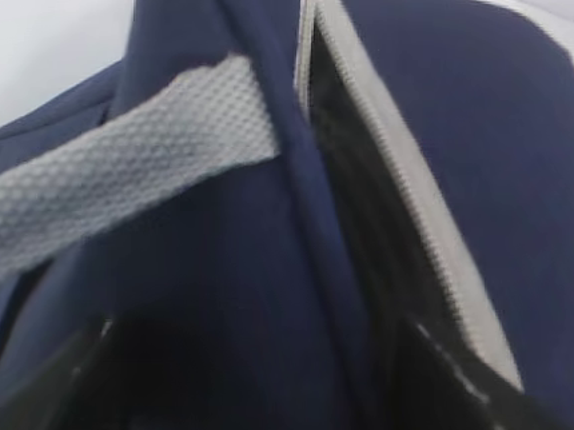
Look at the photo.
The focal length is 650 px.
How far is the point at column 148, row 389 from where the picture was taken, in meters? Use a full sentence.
The camera sees the point at column 148, row 389 at a depth of 0.108 m.
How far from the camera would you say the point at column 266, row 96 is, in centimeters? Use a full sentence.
The camera sees the point at column 266, row 96 at a depth of 10.5 cm.
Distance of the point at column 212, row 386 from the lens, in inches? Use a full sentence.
Relative to the camera, the point at column 212, row 386 sits at a depth of 4.1 in.
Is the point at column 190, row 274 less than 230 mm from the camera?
yes
